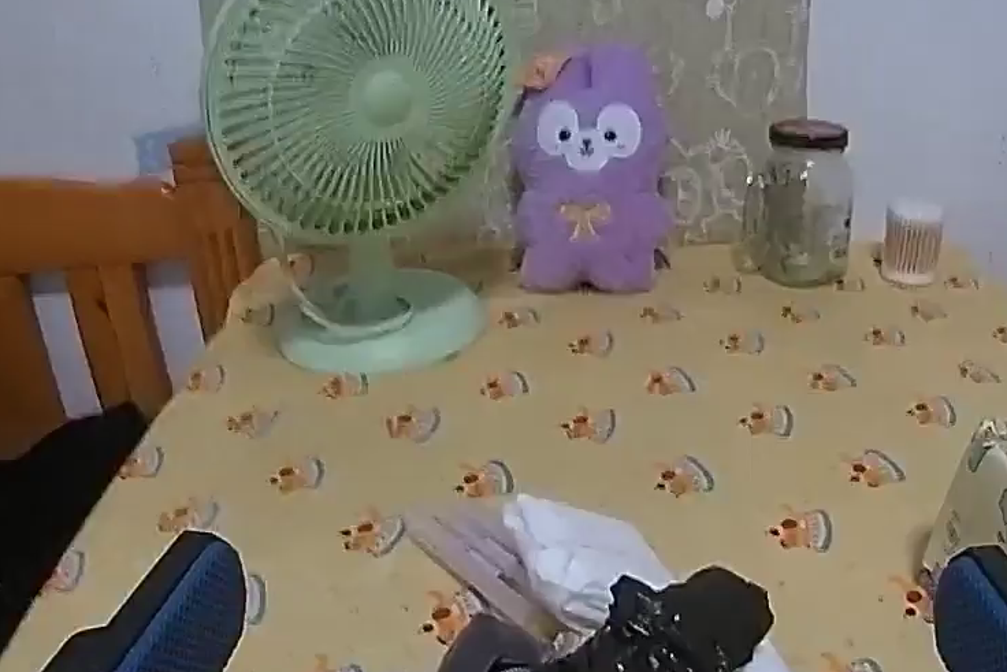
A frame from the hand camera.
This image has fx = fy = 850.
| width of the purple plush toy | 127 mm |
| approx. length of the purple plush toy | 221 mm |
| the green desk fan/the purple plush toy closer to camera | the green desk fan |
